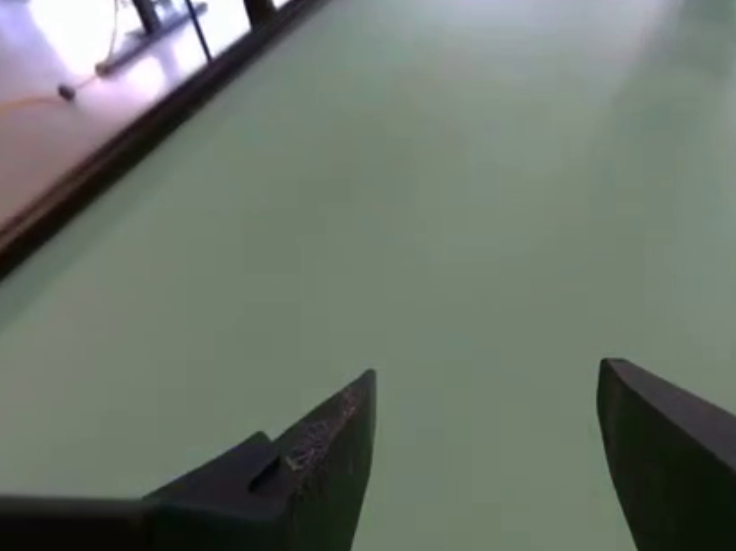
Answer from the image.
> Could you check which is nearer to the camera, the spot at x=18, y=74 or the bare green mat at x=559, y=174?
The bare green mat at x=559, y=174
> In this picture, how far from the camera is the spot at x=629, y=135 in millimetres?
349mm
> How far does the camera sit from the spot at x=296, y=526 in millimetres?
63mm
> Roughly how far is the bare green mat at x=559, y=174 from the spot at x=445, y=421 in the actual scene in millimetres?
176mm
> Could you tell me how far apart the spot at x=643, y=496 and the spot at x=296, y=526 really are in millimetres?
52mm
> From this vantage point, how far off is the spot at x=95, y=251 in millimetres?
345mm
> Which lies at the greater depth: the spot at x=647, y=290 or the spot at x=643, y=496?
The spot at x=647, y=290
